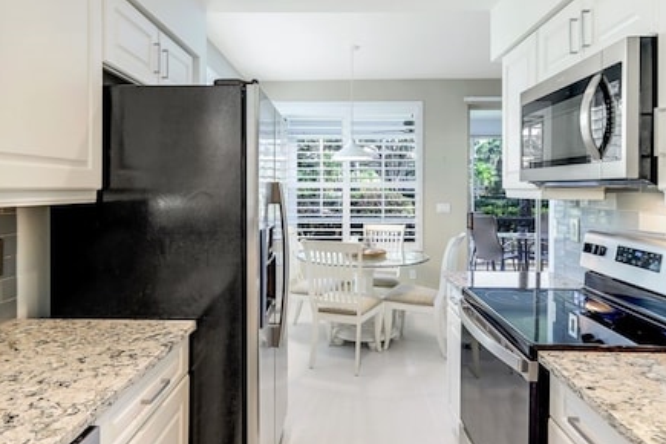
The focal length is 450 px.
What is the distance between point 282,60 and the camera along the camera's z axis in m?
4.32

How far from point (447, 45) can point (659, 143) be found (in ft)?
9.72

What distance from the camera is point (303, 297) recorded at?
3.69m

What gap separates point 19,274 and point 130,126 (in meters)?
0.64

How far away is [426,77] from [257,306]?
403 centimetres

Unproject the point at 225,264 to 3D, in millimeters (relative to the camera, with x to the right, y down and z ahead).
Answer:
(-382, 147, 1616)

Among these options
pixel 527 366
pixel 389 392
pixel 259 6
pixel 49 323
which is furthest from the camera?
pixel 389 392

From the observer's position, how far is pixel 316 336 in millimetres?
3346

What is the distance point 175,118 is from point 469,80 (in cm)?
419

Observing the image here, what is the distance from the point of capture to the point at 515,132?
7.28 feet

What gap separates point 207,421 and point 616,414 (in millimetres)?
1299

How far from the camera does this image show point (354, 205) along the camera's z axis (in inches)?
206

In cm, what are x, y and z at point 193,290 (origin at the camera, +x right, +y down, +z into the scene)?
(-50, 24, 163)

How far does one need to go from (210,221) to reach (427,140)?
12.8 ft

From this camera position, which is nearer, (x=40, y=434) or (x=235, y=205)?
(x=40, y=434)

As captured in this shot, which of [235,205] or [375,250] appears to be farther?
[375,250]

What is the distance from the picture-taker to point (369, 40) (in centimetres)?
373

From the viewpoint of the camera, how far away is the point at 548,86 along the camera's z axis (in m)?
1.66

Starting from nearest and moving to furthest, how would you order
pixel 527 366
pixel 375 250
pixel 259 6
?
pixel 527 366
pixel 259 6
pixel 375 250

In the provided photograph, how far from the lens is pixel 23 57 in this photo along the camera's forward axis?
3.82 ft

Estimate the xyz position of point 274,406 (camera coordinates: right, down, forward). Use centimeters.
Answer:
(-26, 84, 209)

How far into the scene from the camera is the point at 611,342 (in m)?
1.31

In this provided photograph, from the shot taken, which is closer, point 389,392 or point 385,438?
point 385,438
